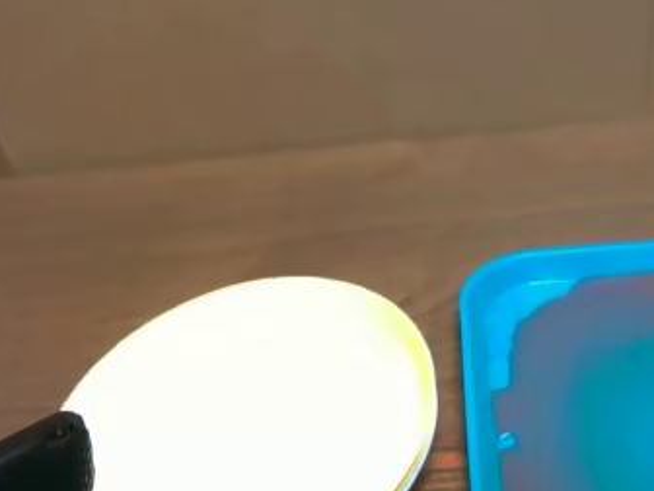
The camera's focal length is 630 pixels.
Looking through the camera, point column 431, row 108 is about 23.8 inches away.
Point column 193, row 488 appears at a camera distance of 11.7 inches.
The distance from point column 604, row 371 to point column 431, row 108 is 14.1 inches.
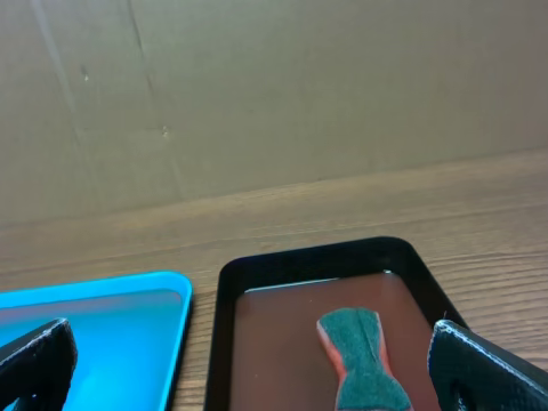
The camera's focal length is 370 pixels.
Looking through the camera, point column 427, row 69 is about 22.3 inches away.
Point column 7, row 136 appears at a camera distance of 23.4 inches.
The distance from point column 147, row 46 to point column 7, row 301 is 15.7 inches.
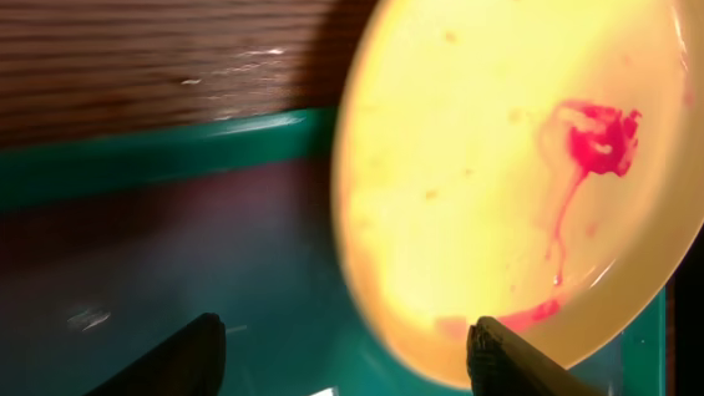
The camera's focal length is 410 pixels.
Looking through the camera, point column 117, row 232 is about 4.6 inches away.
Point column 320, row 339 appears at a camera distance of 5.9 inches.
The distance from point column 320, row 339 to point column 642, row 320 is 7.1 inches.
